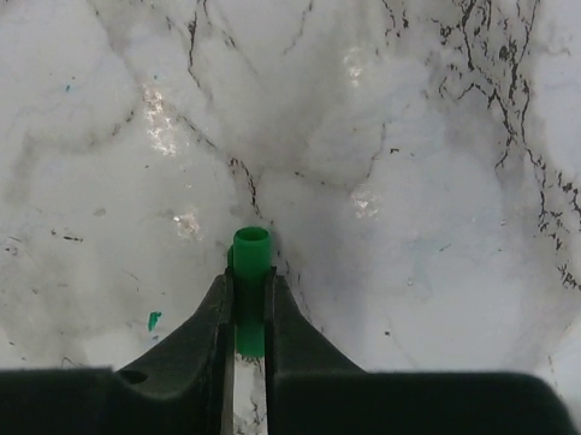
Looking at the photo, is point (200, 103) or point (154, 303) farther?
point (154, 303)

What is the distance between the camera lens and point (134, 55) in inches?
4.86

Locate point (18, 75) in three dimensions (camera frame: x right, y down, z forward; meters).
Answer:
(-0.074, -0.039, 0.125)

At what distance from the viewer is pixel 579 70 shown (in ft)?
0.412

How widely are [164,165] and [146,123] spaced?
1.3cm

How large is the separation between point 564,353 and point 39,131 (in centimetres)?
18.4

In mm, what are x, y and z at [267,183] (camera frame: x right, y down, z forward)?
(-7, -10, 138)

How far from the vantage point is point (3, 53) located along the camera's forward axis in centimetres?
12.3

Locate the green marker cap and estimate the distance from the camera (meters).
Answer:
(250, 254), 0.135 meters

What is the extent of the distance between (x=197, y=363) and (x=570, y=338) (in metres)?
0.139

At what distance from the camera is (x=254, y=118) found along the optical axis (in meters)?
0.130

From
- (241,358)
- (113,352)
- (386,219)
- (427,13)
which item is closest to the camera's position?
(241,358)

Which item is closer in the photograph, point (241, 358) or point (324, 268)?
point (241, 358)

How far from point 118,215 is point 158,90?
0.041 m

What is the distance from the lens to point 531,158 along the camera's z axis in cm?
13.5

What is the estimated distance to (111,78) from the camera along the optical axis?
0.126 meters

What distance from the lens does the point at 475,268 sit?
150mm

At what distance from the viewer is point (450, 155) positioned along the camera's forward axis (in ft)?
0.443
